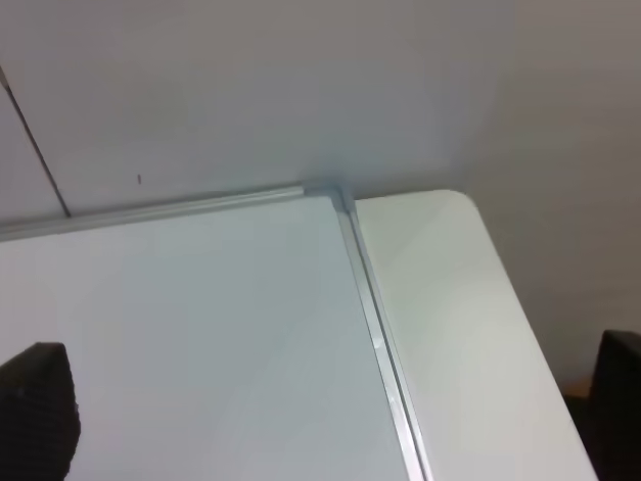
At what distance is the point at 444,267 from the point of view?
590 mm

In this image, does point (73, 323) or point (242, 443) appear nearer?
point (242, 443)

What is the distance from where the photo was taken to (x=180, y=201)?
63.1cm

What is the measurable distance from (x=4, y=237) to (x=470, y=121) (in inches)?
18.12

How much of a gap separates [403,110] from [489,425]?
0.282 meters

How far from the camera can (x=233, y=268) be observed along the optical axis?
1.914 ft

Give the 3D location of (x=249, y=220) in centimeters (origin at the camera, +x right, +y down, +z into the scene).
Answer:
(-7.1, -2.1, 62.5)

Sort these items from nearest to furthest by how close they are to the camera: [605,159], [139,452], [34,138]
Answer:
1. [139,452]
2. [34,138]
3. [605,159]

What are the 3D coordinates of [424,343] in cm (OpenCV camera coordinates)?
(8.9, 8.8, 53.1)

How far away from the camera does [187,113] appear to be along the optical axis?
54.0cm

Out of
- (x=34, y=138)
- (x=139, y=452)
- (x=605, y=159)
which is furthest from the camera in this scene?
(x=605, y=159)

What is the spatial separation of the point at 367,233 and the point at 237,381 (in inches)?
7.91

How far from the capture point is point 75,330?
0.535m

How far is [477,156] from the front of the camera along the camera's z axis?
0.637 m

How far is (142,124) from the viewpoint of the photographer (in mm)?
542

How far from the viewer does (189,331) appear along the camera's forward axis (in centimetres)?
53.6

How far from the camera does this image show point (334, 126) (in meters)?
0.576

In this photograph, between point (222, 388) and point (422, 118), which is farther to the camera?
point (422, 118)

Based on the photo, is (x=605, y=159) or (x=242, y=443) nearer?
(x=242, y=443)

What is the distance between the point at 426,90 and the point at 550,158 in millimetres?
184

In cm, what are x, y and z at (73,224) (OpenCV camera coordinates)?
(-24.3, -1.6, 61.6)

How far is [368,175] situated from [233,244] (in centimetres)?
15.5

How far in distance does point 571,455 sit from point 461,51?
33.2cm
